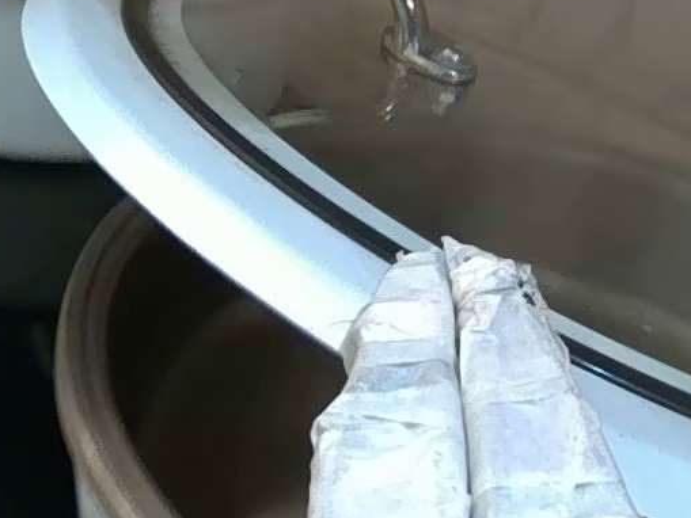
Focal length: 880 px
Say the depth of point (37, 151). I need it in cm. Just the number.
57.3

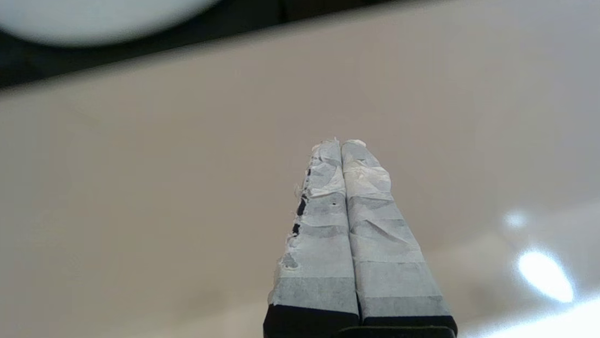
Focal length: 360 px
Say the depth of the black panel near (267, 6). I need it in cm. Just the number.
36.8

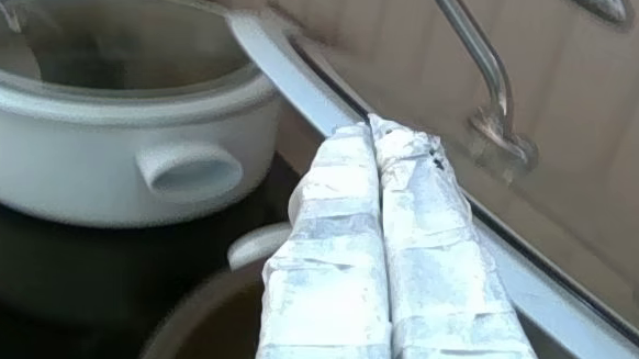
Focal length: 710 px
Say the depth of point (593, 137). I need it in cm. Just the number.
52.9

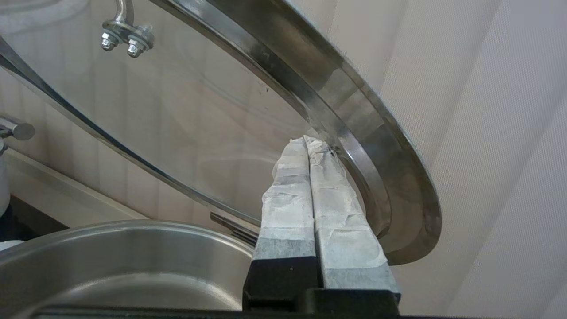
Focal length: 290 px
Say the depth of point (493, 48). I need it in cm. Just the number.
27.1

